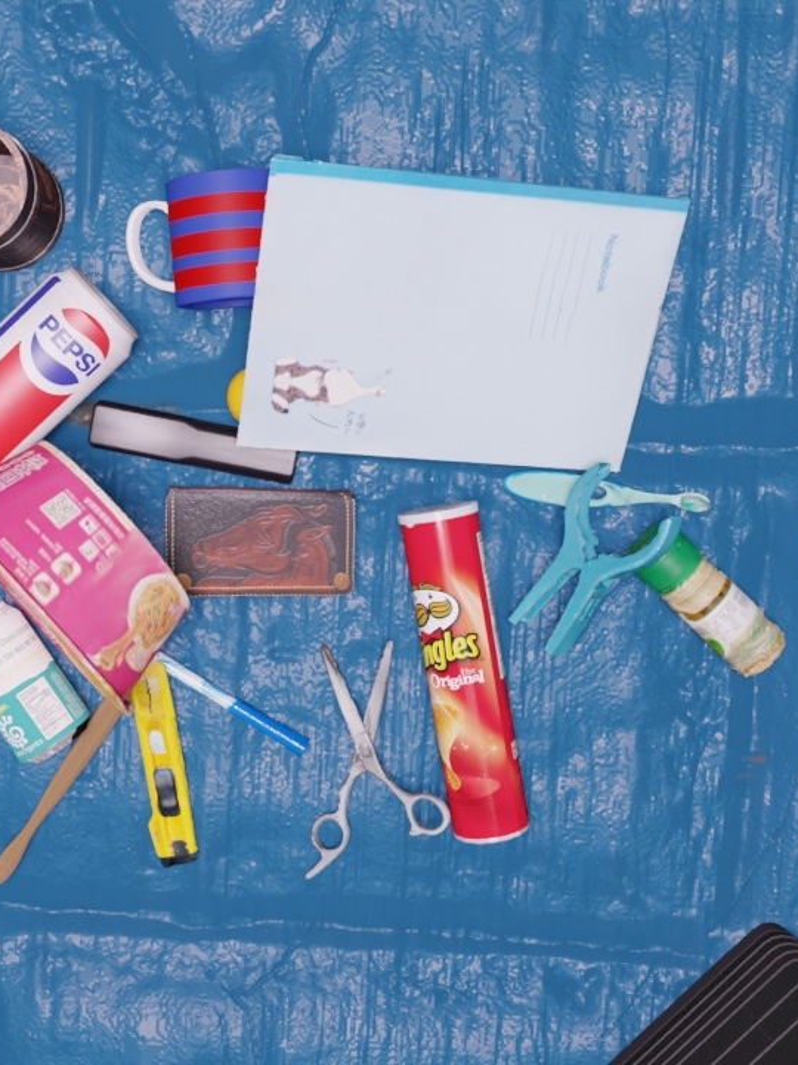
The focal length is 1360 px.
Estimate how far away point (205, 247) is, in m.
0.814
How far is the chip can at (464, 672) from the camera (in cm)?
87.6
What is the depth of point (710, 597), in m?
0.851
